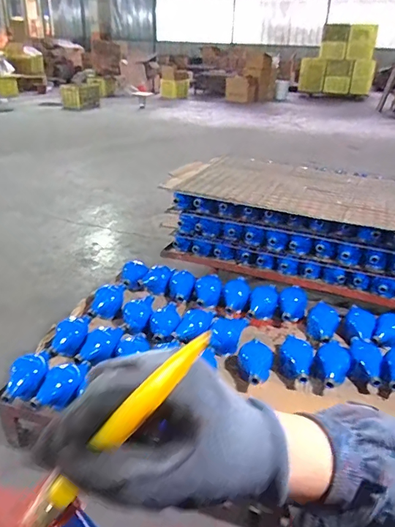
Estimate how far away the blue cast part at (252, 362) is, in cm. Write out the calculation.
Edges: (254, 339), (254, 384)
Real size ~ 11.8 cm
Size in the image = 384 - 339 = 45 px
Focal length ~ 420 px
Depth = focal length * real size / size in the image = 420 * 11.8 / 45 = 110.1 cm
